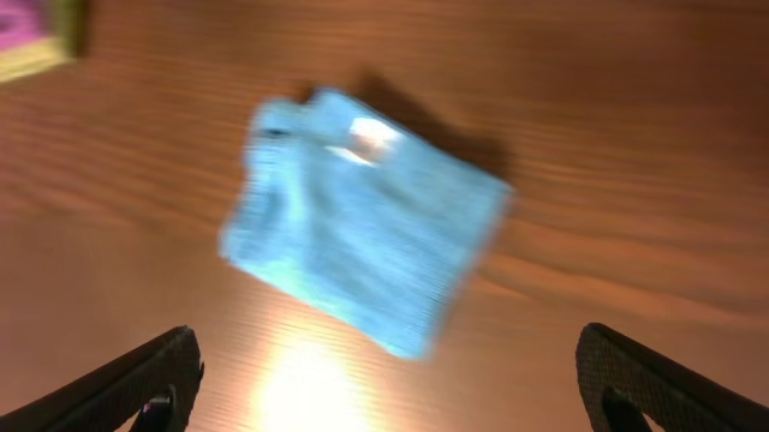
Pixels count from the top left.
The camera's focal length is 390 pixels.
whats the distance gripper tips -> the purple cloth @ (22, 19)
A rough figure will do. Write numbers in words.
Answer: Thirty-seven centimetres
